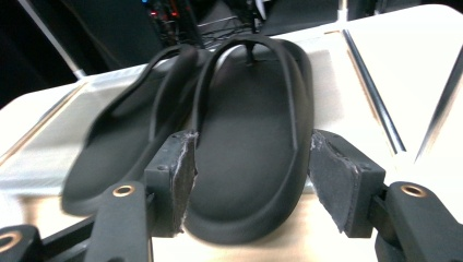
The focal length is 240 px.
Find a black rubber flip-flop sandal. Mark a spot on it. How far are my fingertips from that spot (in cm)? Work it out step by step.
Where the fingertips would meet: pixel (249, 144), depth ≈ 11.2 cm
Black rubber flip-flop sandal: pixel (129, 130), depth ≈ 23.5 cm
Ahead = object depth - fingertip depth = 23.5 - 11.2 = 12.3 cm
Right of the fingertips ≈ -11.0 cm
Down from the fingertips ≈ -0.7 cm
Distance = √(ahead² + right² + down²) = √(12.3² + (-11.0)² + (-0.7)²) = 16.5 cm
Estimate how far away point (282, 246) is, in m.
0.15
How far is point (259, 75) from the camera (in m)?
0.26
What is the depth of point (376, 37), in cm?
29.7
